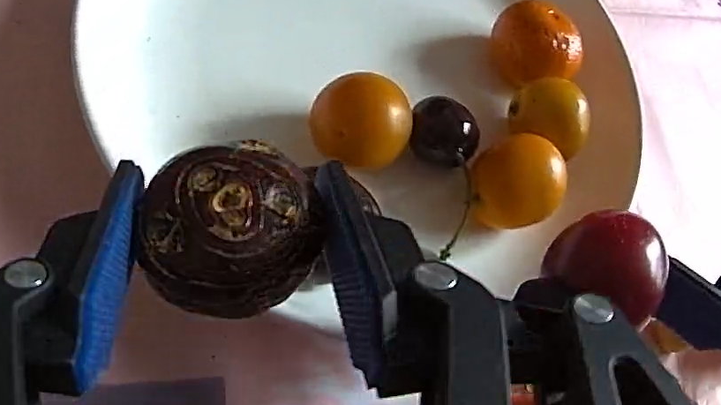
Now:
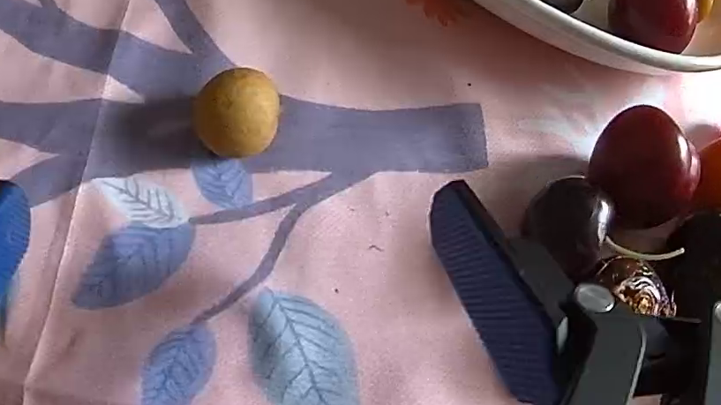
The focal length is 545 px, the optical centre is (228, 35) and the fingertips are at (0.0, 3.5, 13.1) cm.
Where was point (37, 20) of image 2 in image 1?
out of view
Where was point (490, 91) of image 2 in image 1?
[236, 364]
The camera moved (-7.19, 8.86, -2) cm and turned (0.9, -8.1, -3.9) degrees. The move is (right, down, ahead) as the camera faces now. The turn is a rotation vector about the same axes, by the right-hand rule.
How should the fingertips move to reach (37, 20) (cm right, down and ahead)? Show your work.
Match in image 1: out of view, so can't triangulate
Estimated depth ≈ 19.0 cm
Right of the camera ≈ -7.0 cm
Down from the camera ≈ -0.5 cm
Offset = (right, down, depth) − fingertips = (-7.0, -0.5, 19.0) − (0.0, 3.5, 13.1) = (-7.0, -4.0, 5.9) cm
Between the fingers? no
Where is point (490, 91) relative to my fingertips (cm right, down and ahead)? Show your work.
Match in image 1: (236, 364)
Lens distortion: too large to triangulate
Estimated depth ≈ 17.1 cm
Right of the camera ≈ 9.0 cm
Down from the camera ≈ 1.9 cm
Offset = (right, down, depth) − fingertips = (9.0, 1.9, 17.1) − (0.0, 3.5, 13.1) = (9.0, -1.6, 4.0) cm
Between the fingers? no
